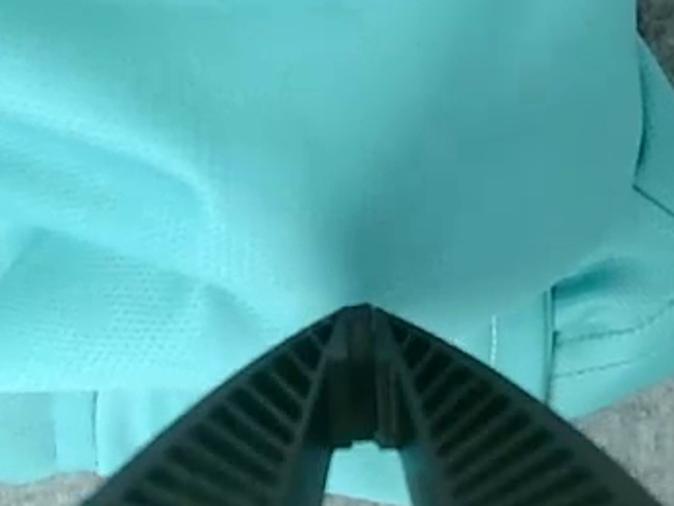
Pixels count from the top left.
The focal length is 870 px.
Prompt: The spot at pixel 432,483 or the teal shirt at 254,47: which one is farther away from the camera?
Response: Looks like the teal shirt at 254,47.

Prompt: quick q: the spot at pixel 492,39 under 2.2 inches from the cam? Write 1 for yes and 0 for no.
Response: 0

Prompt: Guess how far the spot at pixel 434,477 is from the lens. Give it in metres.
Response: The camera is 0.092 metres from the spot at pixel 434,477.

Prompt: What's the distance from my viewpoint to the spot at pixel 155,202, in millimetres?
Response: Around 127 millimetres.

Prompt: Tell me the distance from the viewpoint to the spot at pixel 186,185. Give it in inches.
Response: The spot at pixel 186,185 sits about 4.8 inches away.

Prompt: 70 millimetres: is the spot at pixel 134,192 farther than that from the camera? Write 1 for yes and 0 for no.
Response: 1

